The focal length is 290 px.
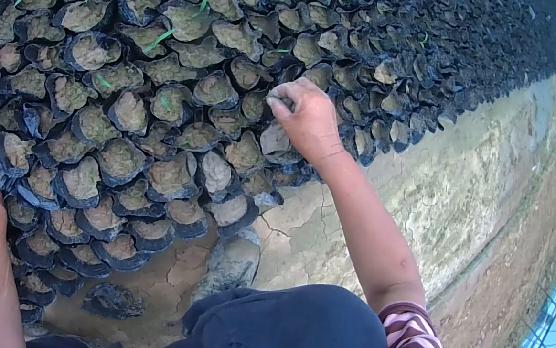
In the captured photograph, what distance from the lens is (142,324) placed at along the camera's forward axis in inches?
19.55

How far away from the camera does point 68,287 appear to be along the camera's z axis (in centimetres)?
36.7

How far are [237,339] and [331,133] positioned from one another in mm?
283

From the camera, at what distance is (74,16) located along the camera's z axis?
0.299 meters

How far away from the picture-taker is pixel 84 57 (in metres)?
0.327

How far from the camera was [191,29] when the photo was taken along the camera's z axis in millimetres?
389

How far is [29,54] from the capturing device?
274mm

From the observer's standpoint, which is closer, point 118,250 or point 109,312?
point 118,250

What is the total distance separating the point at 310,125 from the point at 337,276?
0.479 metres

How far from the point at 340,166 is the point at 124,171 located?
304 millimetres

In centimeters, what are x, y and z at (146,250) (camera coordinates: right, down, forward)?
(-20.1, 11.6, 40.7)

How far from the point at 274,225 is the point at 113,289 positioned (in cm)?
33.8

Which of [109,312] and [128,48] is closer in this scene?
[128,48]

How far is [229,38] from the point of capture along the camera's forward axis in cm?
41.5

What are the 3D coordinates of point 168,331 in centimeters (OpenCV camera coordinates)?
(-22.5, 33.7, 52.9)

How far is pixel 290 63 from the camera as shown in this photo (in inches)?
17.69

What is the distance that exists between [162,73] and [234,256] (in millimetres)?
335

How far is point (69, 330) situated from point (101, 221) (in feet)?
0.964

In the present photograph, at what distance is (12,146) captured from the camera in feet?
0.964

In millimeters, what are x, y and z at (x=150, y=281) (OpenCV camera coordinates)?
(-237, 201, 489)
